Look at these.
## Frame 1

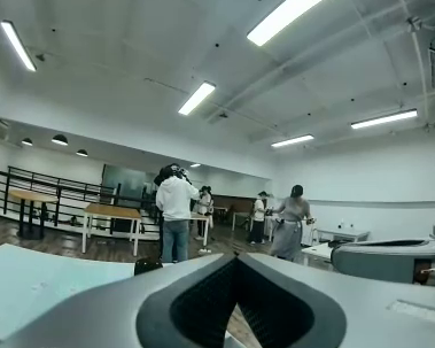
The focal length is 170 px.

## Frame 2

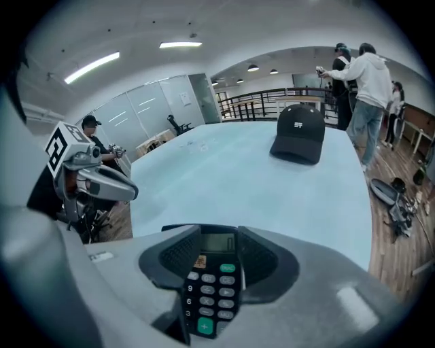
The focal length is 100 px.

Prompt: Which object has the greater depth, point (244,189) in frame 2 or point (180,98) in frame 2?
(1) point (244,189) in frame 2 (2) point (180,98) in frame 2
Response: 2

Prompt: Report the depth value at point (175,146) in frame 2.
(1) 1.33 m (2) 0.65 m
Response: 2

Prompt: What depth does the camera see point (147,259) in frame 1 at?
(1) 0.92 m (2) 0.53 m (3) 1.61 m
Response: 1

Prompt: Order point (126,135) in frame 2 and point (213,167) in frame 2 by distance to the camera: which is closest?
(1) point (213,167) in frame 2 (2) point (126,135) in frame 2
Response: 1

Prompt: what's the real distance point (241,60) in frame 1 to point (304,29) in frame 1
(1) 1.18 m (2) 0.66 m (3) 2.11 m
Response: 1

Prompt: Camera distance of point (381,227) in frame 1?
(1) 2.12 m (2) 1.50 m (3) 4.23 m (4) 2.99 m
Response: 4

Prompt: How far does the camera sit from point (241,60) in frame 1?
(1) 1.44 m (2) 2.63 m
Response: 2

